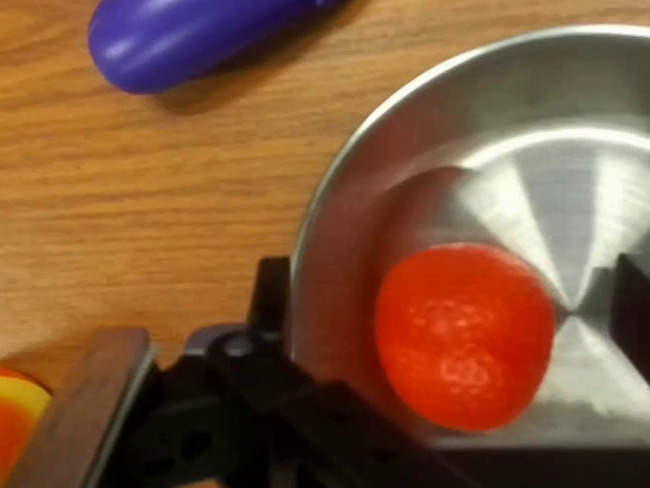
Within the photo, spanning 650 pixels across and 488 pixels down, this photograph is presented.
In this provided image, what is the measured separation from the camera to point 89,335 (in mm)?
233

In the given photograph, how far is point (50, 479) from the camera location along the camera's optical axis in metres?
0.089

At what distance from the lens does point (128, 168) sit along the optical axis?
22.1cm

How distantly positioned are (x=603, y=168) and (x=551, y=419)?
0.068 m

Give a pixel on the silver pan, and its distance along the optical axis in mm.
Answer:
(570,199), 178 mm

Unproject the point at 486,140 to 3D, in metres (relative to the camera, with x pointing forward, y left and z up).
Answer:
(0.180, -0.042, 0.027)

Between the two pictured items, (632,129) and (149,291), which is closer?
(632,129)

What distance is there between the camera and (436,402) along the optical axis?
0.536ft

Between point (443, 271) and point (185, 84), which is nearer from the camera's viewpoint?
point (443, 271)

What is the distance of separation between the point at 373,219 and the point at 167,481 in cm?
9.1

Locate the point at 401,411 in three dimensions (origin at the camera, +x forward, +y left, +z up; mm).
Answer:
(194, -21, -46)

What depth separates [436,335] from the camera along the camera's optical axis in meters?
0.161

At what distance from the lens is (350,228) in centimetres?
18.2

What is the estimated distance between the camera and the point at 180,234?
21.9cm

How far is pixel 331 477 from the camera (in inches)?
3.39

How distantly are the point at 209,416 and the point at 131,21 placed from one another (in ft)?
0.374

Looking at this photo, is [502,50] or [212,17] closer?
[502,50]

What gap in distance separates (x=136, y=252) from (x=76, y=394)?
4.80 inches
